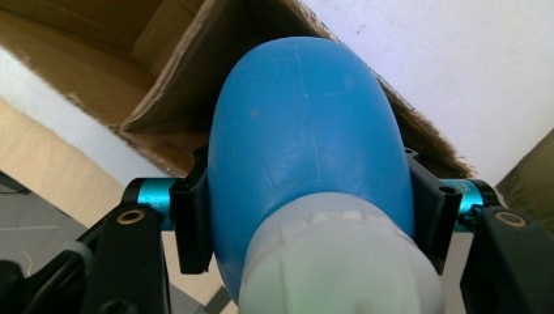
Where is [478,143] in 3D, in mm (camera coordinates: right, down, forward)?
(213, -15, 298)

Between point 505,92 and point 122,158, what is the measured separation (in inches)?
16.21

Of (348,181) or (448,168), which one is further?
(448,168)

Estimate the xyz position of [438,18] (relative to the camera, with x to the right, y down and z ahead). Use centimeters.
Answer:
(15.7, -13.4, 27.4)

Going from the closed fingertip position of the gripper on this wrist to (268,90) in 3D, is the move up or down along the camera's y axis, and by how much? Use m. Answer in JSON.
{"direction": "up", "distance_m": 0.027}

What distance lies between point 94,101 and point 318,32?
0.383 ft

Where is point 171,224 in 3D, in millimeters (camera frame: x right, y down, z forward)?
(-31, 20, 84)

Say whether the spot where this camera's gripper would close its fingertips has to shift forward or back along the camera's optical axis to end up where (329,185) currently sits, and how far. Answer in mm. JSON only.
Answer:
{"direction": "back", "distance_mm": 38}

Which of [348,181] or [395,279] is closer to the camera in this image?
[395,279]

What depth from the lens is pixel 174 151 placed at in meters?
0.157

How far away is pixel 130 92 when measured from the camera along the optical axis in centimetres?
19.2

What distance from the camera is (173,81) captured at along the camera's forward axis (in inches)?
5.67

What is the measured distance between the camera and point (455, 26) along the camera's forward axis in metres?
0.275

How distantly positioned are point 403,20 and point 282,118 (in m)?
0.260

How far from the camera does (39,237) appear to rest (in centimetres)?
111.2

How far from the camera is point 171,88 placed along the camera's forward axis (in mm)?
149

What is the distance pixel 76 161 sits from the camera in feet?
1.082

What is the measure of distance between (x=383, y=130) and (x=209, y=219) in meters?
0.060

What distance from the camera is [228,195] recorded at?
0.267 ft

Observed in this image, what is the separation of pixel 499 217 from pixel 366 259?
1.77 inches

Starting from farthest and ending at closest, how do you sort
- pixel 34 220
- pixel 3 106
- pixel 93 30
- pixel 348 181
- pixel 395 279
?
pixel 34 220 → pixel 3 106 → pixel 93 30 → pixel 348 181 → pixel 395 279

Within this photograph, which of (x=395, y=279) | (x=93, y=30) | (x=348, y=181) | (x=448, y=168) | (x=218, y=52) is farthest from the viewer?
(x=93, y=30)

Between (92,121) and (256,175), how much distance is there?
30.3 centimetres

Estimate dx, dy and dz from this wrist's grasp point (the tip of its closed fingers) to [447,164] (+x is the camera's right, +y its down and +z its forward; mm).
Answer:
(77, -4, 31)

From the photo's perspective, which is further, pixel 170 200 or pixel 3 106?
pixel 3 106

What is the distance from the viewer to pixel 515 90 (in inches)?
11.27

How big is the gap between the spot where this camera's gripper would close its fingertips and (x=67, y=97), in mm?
115
